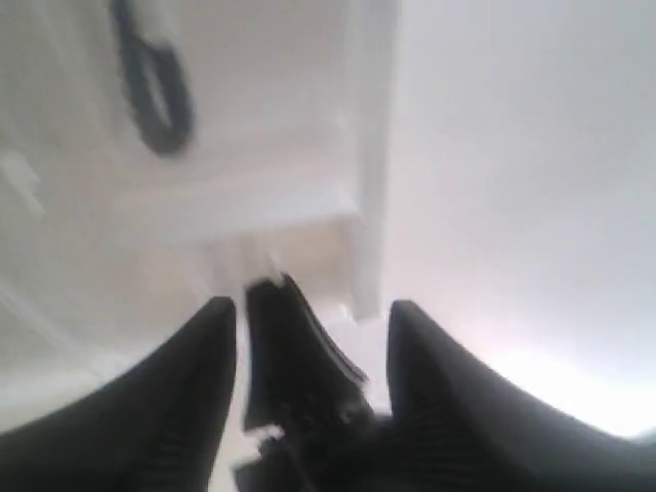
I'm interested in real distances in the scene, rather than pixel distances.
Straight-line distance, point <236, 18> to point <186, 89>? Around 31 mm.
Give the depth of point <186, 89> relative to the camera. That's 175 mm.
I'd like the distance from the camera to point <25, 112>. Roughly 170 mm.
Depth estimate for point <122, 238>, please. 228 mm, roughly.
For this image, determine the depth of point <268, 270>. Roughly 267 mm from the viewpoint.
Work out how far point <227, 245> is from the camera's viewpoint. Roughly 246 mm.
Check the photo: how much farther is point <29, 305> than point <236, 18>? 95 mm more distance.
